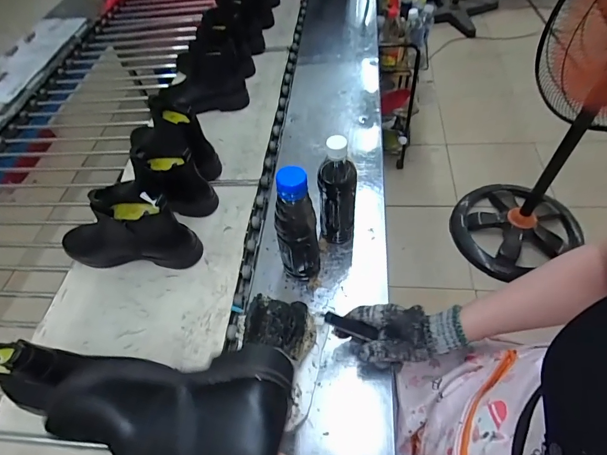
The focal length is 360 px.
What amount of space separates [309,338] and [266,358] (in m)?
0.20

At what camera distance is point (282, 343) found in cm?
48.7

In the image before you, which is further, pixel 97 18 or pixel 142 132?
pixel 97 18

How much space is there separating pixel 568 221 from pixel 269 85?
1.26 meters

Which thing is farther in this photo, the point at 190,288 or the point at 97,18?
the point at 97,18

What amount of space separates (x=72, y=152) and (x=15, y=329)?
50.6 centimetres

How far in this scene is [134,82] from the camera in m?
1.14

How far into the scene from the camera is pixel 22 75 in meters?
1.12

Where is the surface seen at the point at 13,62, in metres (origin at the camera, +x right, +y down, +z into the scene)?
(-0.962, -0.548, 1.174)

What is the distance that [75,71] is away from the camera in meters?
1.22

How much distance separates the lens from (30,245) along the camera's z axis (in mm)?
766

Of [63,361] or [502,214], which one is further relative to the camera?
[502,214]

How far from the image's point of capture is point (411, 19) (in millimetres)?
1207

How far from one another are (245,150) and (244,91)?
0.655 ft

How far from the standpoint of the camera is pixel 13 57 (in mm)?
1184

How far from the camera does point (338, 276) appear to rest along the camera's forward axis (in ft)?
2.03

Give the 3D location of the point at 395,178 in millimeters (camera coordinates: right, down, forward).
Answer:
(442, -237, 1742)

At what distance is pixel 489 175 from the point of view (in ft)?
5.62

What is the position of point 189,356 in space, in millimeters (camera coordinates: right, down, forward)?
(-186, 210, 583)

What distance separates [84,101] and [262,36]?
594 millimetres

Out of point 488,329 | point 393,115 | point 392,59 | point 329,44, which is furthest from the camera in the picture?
point 393,115

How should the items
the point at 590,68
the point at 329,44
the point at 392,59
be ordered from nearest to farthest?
1. the point at 590,68
2. the point at 329,44
3. the point at 392,59

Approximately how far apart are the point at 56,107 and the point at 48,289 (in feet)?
2.22
